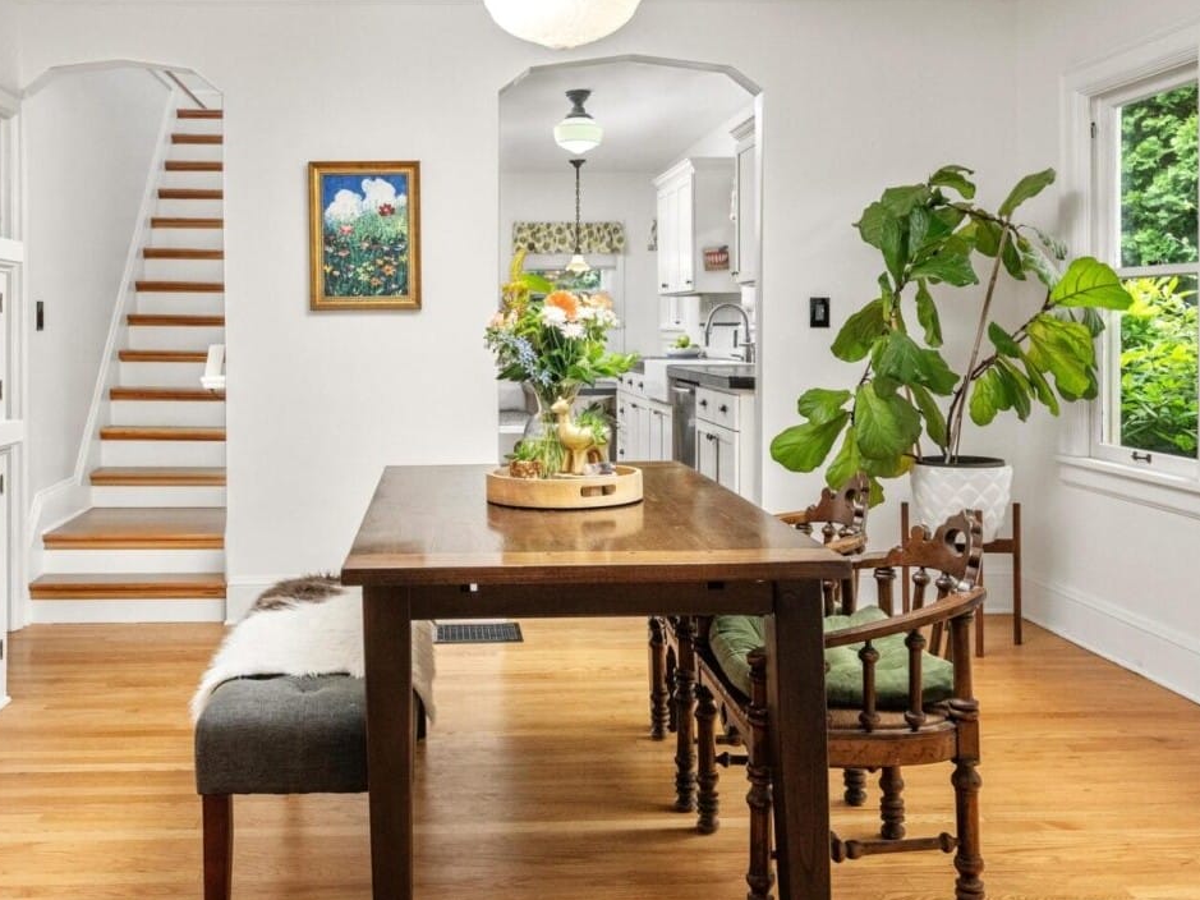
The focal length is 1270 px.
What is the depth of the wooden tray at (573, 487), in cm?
285.4
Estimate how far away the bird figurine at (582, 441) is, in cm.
291.4
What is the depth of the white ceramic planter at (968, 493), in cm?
450.0
